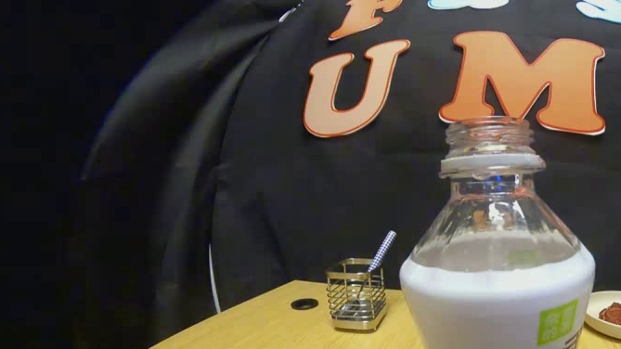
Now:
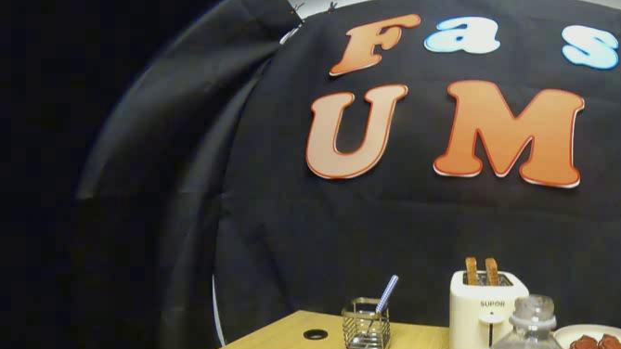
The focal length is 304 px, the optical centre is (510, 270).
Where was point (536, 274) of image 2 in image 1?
hidden
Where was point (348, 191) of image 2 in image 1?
[348, 149]
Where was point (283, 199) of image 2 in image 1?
[280, 164]
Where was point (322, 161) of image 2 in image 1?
[320, 120]
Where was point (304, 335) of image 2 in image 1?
[292, 305]
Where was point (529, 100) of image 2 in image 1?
[544, 48]
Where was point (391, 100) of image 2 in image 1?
[392, 55]
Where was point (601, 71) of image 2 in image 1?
[620, 25]
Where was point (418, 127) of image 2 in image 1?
[421, 80]
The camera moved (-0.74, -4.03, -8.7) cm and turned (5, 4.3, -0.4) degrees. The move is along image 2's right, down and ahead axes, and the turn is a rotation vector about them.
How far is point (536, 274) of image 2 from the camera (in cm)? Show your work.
Match in image 1: hidden, so can't triangulate
Estimated depth ≈ 67.1 cm
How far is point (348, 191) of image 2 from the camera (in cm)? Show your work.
Match in image 1: (348, 149)
Lens distortion: too large to triangulate
Estimated depth ≈ 61.3 cm
